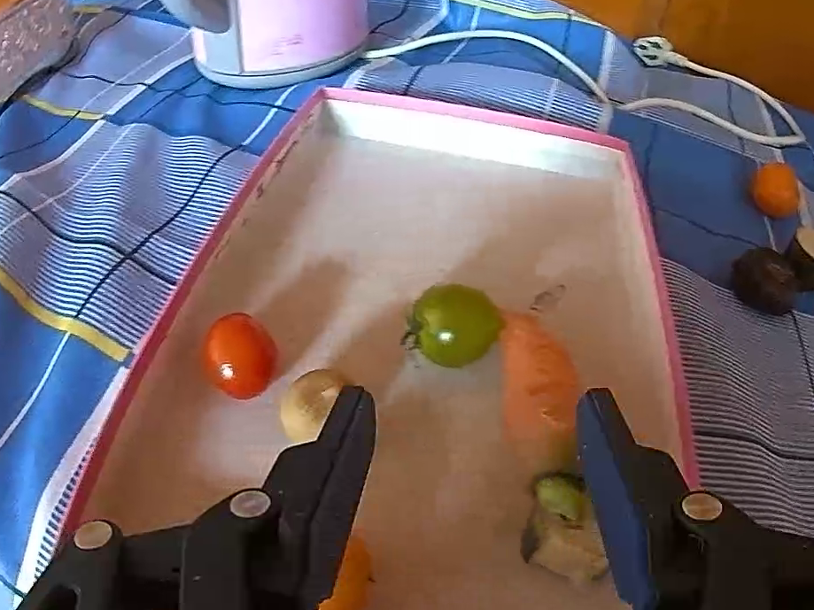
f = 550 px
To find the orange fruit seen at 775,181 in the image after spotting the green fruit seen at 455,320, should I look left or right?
Right.

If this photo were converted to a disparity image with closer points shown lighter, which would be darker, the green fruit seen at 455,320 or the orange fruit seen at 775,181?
The orange fruit.

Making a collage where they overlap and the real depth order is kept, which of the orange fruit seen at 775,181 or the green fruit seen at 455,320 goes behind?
The orange fruit.

